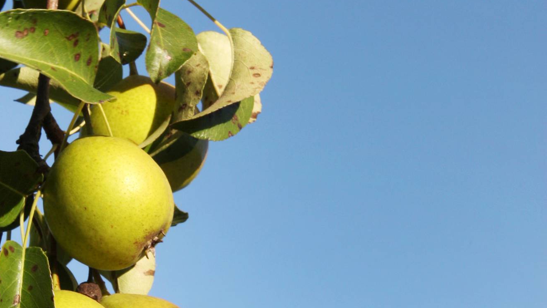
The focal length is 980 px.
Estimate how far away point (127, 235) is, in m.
0.457
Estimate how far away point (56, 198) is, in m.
0.459
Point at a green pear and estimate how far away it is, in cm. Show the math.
Location: (107, 202)
Edge pixels: (74, 141), (137, 257)
Apparent size = √((137 - 74)² + (257 - 141)²) = 132 px
Real size ≈ 6.2 cm
Depth = focal length · real size / apparent size = 980 · 6.2 / 132 = 46.0 cm
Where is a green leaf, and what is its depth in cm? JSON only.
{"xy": [46, 48], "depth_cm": 43.7}
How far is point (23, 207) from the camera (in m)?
0.472
